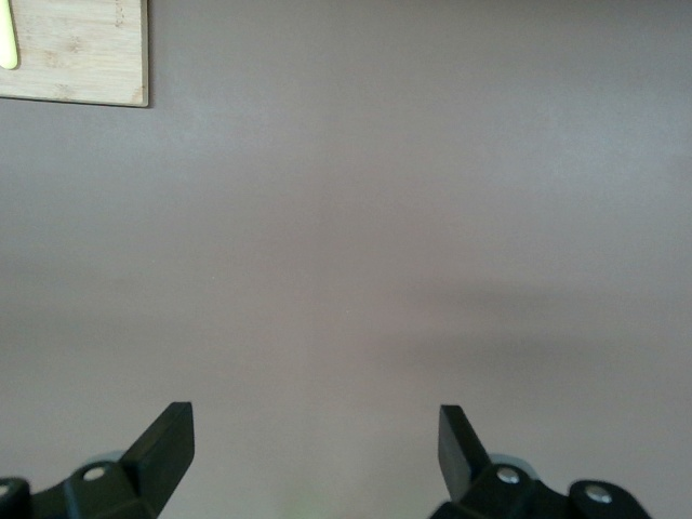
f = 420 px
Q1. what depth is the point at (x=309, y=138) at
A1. It's roughly 21 inches from the lens.

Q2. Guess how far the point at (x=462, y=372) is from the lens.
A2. It's 24 inches away.

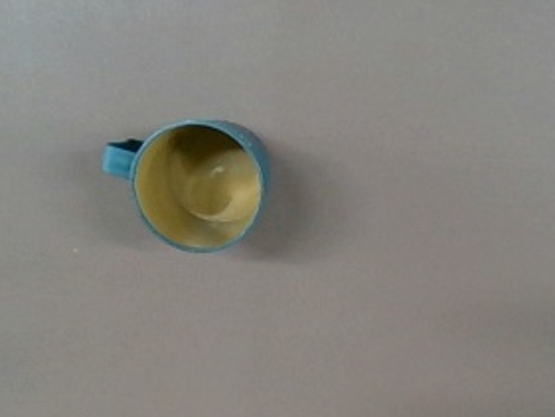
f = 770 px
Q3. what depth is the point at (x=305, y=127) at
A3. It's roughly 22 inches from the lens.

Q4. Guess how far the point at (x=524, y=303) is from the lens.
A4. It's 22 inches away.

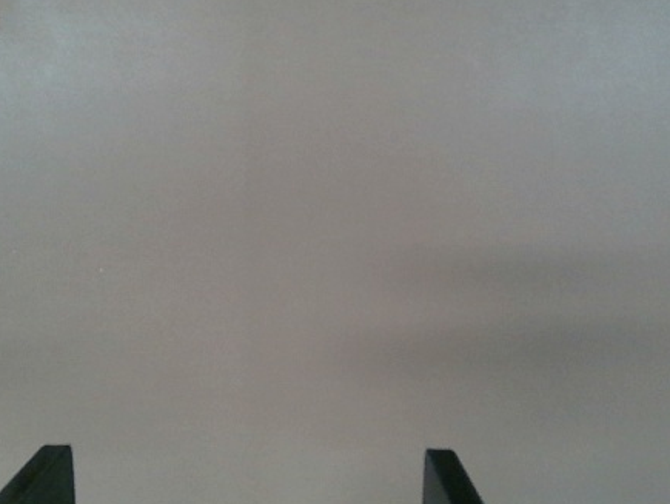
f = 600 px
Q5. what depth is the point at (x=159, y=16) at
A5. It's roughly 20 inches from the lens.

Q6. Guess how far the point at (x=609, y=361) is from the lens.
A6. It's 25 inches away.

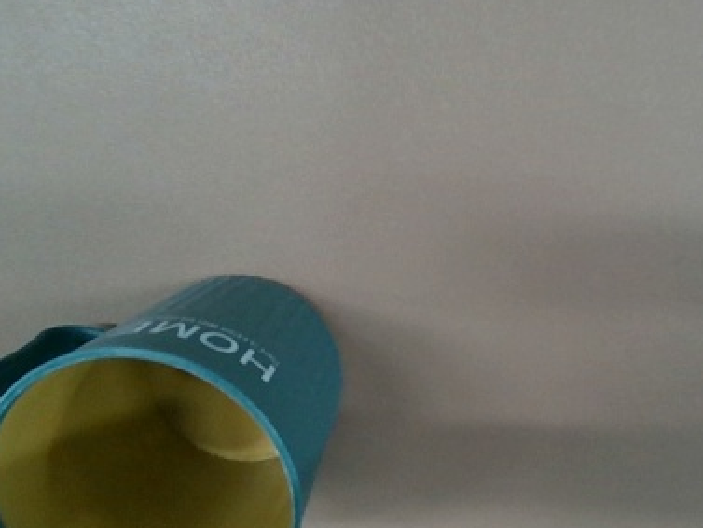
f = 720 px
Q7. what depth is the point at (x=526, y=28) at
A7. It's roughly 9 inches from the lens.

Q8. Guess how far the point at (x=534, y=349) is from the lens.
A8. It's 10 inches away.

